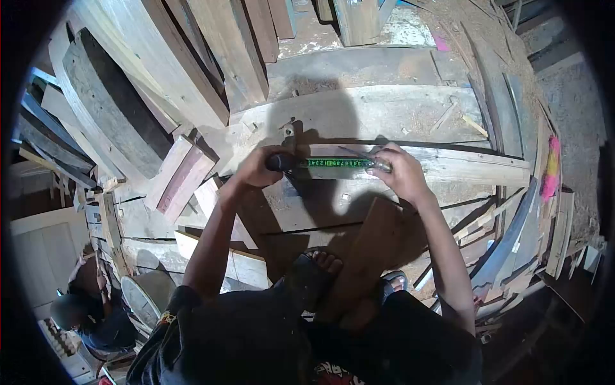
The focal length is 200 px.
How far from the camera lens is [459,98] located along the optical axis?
42.6 centimetres

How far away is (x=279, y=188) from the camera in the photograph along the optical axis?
537mm

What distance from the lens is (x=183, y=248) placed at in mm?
561

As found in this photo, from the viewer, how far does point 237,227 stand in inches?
19.71

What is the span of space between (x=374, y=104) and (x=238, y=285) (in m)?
0.726

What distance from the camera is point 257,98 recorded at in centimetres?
48.6

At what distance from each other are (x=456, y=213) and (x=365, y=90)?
1.506 ft

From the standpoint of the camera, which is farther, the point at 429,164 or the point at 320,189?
the point at 320,189

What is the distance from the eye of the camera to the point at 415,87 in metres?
0.452

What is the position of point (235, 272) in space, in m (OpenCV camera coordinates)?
(-0.226, 0.241, 0.516)

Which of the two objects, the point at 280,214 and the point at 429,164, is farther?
the point at 280,214

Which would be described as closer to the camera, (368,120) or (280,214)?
(368,120)

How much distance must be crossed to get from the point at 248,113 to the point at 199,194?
0.916ft

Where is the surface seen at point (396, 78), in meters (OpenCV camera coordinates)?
(0.241, -0.319, 0.457)

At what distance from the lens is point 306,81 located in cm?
49.0

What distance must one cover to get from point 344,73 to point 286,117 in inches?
8.14

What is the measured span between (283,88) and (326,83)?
0.123 meters

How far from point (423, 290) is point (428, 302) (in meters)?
0.052

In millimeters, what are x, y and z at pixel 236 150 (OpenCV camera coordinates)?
(-220, -119, 542)

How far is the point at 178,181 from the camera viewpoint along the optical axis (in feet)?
1.656

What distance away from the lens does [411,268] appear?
0.535 metres
